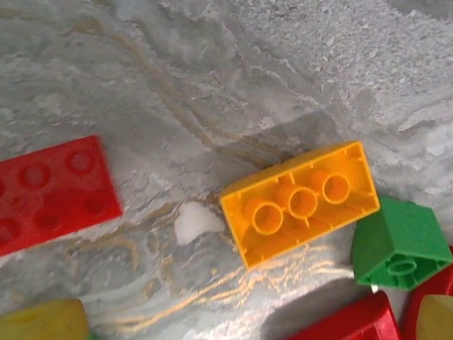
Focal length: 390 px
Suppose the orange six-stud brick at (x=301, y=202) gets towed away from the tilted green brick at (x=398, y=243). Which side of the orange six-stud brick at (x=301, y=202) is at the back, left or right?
right

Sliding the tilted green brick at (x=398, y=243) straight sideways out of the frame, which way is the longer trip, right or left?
left

